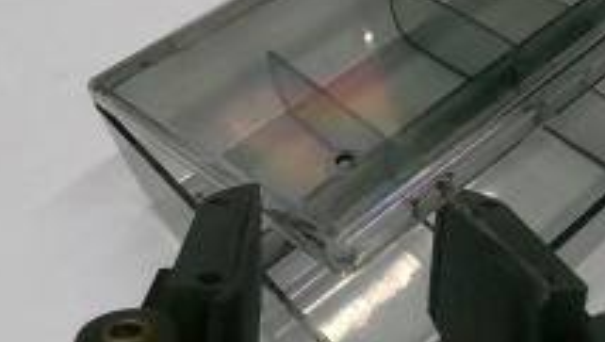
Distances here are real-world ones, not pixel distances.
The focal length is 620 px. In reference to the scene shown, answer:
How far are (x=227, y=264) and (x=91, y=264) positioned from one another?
0.139m

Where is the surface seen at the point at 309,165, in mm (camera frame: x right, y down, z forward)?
(2, -1, 209)

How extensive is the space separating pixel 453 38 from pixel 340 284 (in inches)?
4.11

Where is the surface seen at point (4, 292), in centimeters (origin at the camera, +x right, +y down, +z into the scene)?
(-9.7, 4.0, 19.6)

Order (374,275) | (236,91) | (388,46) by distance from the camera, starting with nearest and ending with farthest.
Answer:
(374,275), (236,91), (388,46)

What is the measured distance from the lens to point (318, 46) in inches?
9.14

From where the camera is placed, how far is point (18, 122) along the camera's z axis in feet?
0.820

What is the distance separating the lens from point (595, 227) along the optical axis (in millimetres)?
147

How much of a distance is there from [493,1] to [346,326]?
159 millimetres

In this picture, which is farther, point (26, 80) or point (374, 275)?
point (26, 80)

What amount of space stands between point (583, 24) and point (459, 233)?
0.164 m

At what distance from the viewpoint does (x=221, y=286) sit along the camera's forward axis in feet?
0.236

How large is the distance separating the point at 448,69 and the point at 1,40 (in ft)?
0.656

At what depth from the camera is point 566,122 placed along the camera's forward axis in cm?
21.5

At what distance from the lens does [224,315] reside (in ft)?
0.231

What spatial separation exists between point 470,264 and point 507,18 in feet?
0.642

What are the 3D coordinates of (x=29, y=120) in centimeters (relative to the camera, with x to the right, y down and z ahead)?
(-11.0, -2.0, 25.0)

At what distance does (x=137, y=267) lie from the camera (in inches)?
7.77

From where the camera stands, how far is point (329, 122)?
220 mm

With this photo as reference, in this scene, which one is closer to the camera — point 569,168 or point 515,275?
point 515,275

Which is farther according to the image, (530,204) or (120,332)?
(530,204)

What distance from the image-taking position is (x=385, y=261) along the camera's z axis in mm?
189

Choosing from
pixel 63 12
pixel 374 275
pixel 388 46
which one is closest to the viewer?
pixel 374 275
